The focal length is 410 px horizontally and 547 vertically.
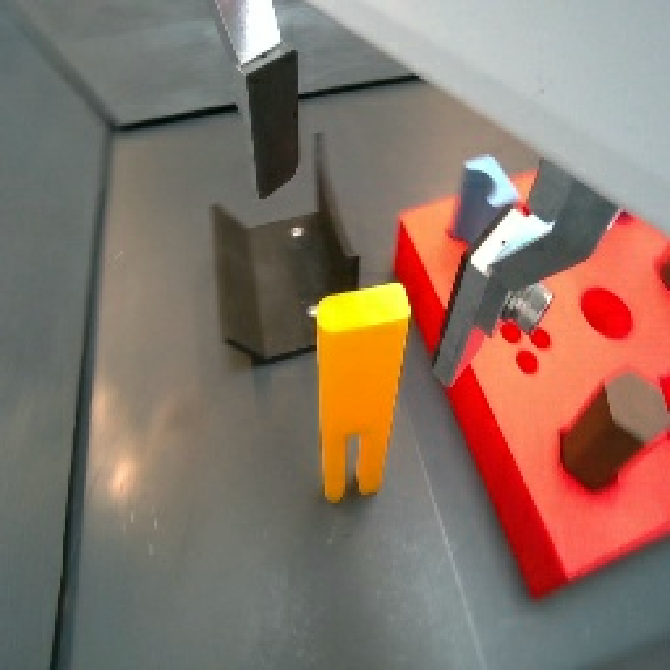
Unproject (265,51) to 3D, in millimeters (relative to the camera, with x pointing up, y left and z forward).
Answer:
(57, 16, 107)

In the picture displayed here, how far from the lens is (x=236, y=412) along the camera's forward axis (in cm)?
32.2

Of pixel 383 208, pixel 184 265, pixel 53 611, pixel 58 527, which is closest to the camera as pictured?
pixel 53 611

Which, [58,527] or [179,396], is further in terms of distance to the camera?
[179,396]

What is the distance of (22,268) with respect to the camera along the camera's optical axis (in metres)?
0.330

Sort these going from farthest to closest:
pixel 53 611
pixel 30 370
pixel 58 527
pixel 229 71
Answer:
pixel 229 71 → pixel 30 370 → pixel 58 527 → pixel 53 611

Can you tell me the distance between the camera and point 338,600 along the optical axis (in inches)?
10.29

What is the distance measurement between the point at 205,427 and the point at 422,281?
19.1 cm

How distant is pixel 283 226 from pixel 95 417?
0.209 m

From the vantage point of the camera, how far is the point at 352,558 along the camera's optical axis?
0.893 feet

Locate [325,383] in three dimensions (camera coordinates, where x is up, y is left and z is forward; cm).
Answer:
(-1.6, 0.1, 19.5)

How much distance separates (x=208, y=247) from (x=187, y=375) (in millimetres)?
112

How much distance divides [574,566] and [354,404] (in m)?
0.139

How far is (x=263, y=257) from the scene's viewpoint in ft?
1.268

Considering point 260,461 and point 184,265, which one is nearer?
point 260,461

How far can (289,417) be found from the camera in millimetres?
320

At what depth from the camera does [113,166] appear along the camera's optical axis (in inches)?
18.23

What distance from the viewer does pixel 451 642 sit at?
0.819 feet

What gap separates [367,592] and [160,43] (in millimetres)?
497

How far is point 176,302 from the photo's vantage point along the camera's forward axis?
37.3cm

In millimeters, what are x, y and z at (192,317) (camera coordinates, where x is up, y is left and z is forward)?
(13, 120, 365)

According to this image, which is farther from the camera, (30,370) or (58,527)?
(30,370)

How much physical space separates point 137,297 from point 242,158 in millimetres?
173
